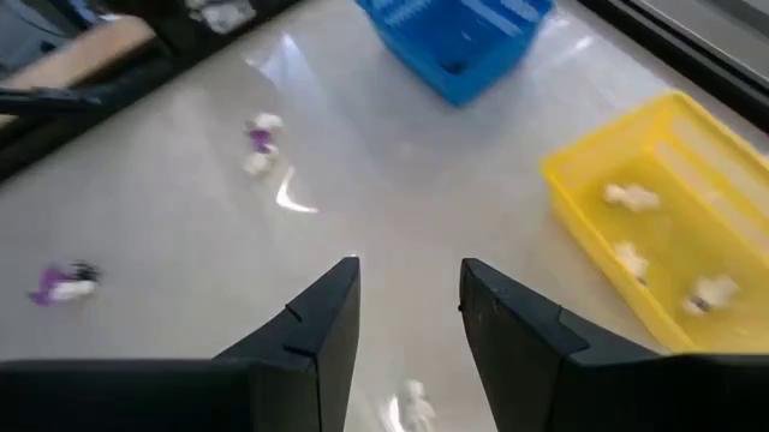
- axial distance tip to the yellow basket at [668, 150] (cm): 18.9
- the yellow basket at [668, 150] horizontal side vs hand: right
